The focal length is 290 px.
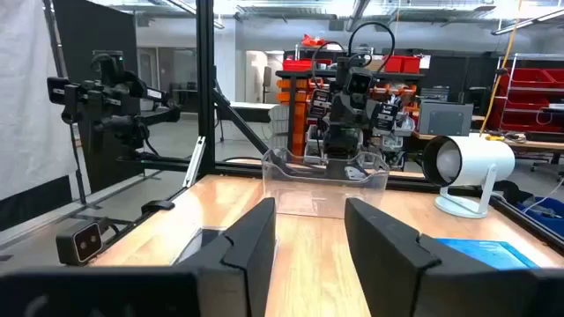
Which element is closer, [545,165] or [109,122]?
[109,122]

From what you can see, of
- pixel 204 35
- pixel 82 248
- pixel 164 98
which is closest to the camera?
pixel 82 248

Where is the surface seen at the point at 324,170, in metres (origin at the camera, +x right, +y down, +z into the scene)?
(0.090, 0.023, 0.635)

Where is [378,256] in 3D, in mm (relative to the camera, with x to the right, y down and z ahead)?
(26, 26, 78)

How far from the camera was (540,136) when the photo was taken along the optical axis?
2.14m

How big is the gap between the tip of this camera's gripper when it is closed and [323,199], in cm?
44.6

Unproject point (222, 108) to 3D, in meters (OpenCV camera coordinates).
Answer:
(-0.160, -0.134, 0.745)

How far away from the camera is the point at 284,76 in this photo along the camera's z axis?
8.712ft

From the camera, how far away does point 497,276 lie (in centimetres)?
4.1

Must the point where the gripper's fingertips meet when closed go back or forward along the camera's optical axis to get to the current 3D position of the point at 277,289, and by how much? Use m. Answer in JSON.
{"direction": "forward", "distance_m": 0.248}

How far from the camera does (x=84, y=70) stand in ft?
7.03

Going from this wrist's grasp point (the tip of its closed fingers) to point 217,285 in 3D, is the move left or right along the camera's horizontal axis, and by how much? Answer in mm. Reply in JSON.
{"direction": "left", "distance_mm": 20}

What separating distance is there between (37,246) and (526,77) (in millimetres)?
5103

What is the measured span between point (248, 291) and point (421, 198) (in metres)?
0.70

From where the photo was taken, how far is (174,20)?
181.26 inches

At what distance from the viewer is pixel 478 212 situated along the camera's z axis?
0.57 metres

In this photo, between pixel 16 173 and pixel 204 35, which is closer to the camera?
pixel 204 35

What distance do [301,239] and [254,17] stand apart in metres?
4.86

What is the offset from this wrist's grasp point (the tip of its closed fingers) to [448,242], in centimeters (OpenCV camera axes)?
(23.1, 10.3, 30.7)

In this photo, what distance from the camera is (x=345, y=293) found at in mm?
354

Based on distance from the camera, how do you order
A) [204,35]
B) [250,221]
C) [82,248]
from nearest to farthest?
[250,221], [82,248], [204,35]

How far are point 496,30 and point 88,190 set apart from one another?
18.197 feet

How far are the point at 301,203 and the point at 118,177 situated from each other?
2.96 meters

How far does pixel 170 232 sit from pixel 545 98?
4569 mm

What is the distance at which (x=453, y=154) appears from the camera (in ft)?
1.87

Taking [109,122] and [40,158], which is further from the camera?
[40,158]

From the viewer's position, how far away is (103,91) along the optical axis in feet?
2.29
